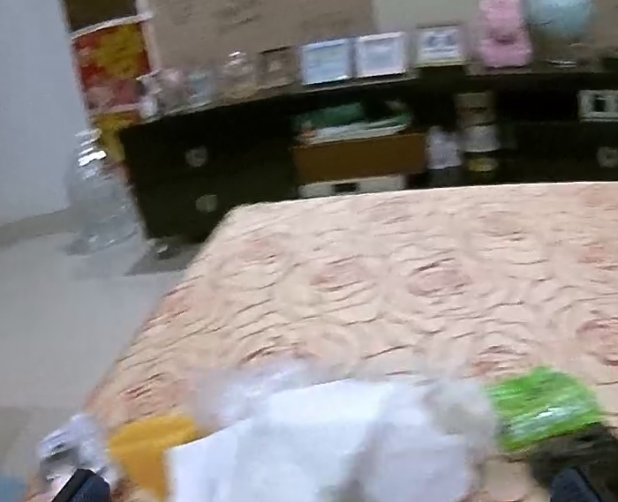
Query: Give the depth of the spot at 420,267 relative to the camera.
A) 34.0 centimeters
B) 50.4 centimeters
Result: B
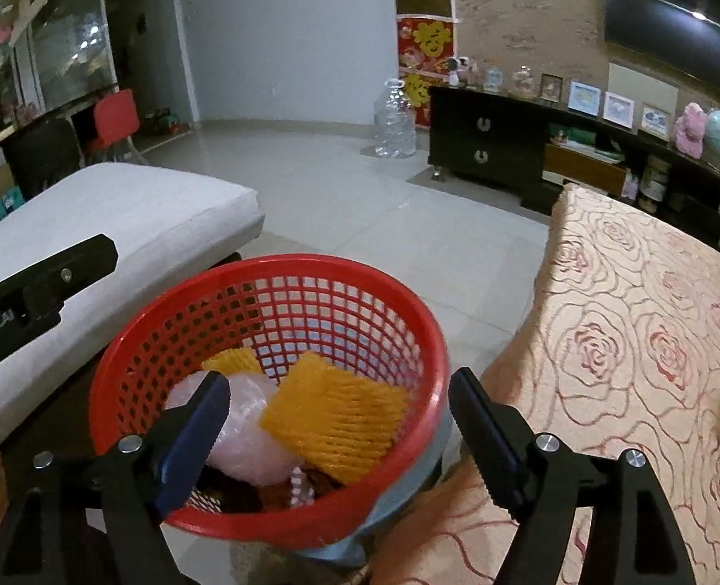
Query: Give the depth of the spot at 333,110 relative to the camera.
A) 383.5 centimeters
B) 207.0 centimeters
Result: B
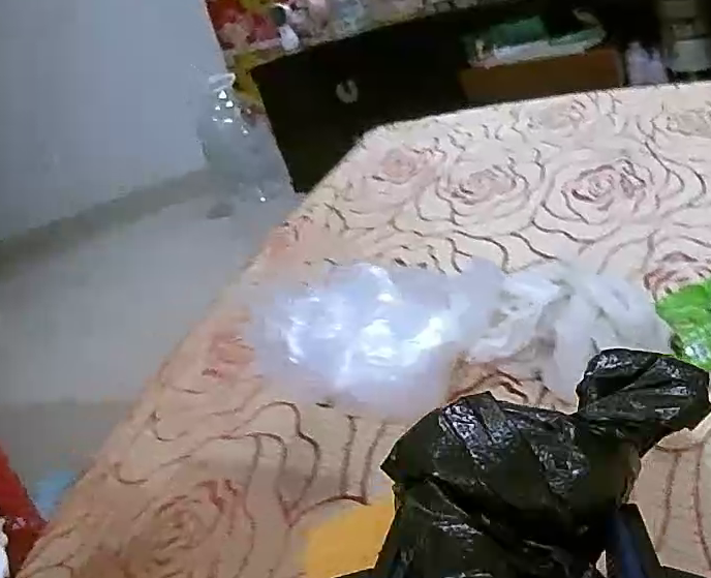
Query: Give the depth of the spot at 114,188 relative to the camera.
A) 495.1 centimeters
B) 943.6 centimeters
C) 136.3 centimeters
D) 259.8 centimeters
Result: D
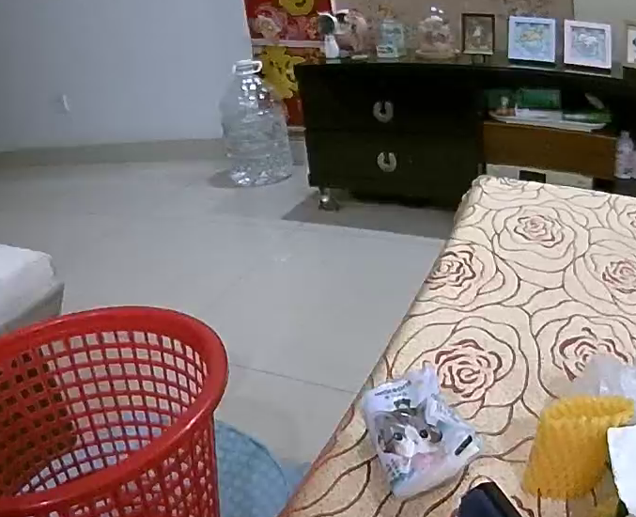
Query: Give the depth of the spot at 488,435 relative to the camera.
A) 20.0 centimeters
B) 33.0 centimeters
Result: B
